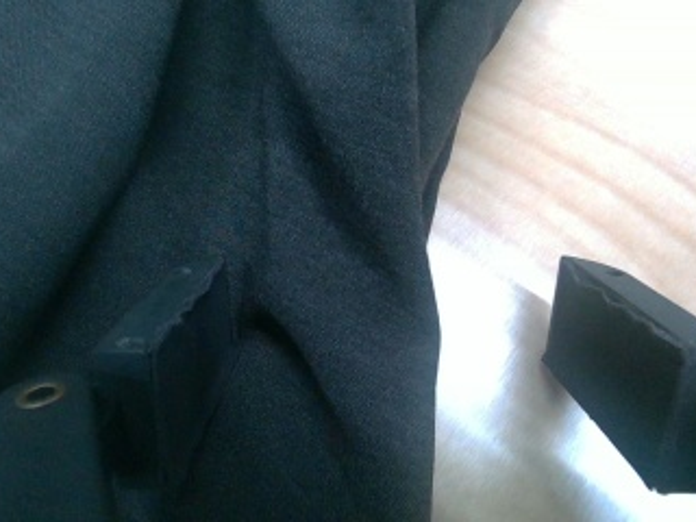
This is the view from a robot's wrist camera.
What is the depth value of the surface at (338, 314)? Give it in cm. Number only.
9.8
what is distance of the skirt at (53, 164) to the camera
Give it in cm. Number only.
9.6
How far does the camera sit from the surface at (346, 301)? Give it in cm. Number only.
9.8
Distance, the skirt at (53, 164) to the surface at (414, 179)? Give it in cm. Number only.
7.4
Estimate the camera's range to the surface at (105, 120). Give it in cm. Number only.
10.4
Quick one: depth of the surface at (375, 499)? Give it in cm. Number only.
9.1
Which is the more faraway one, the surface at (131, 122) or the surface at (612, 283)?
surface at (131, 122)
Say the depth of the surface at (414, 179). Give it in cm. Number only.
9.7
